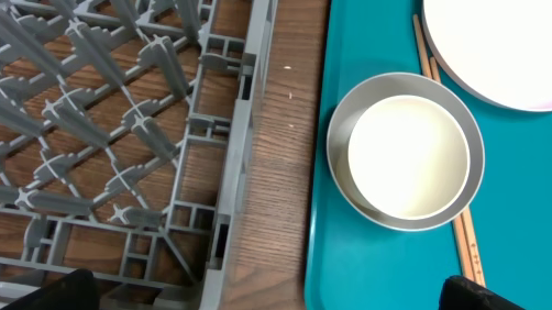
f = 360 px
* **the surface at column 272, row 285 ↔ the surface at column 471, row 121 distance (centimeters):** 20
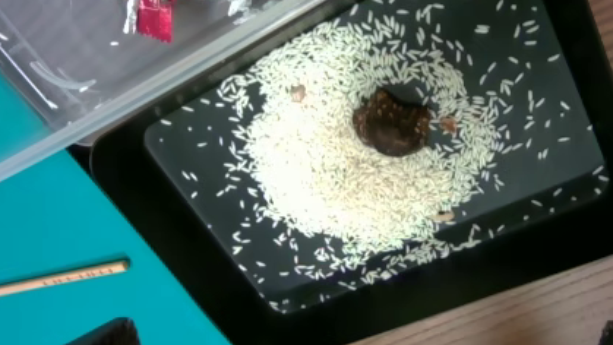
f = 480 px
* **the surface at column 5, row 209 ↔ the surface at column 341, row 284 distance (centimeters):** 25
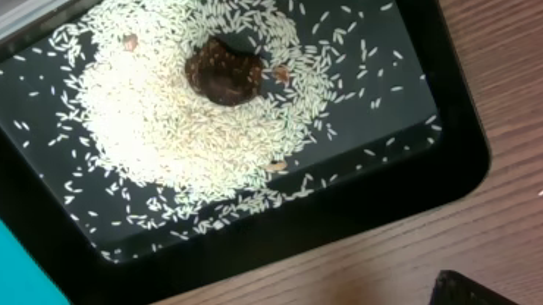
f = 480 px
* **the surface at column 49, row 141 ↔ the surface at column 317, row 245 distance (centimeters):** 18
